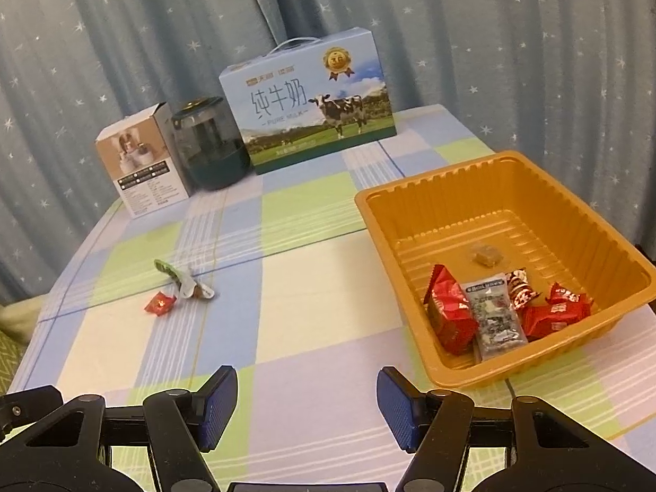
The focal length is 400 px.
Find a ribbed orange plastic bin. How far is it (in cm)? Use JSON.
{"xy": [500, 201], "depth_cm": 44.2}
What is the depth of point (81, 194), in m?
0.969
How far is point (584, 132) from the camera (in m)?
0.905
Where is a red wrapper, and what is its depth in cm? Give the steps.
Position in the image: (447, 306)
Opposite edges: (431, 274), (466, 348)
Apparent size = sqrt((466 - 431)^2 + (348 - 274)^2) = 82 px
Physical size: about 6.8 cm
Depth = focal length * physical size / apparent size = 400 * 6.8 / 82 = 33.2 cm
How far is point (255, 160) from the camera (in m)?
0.709
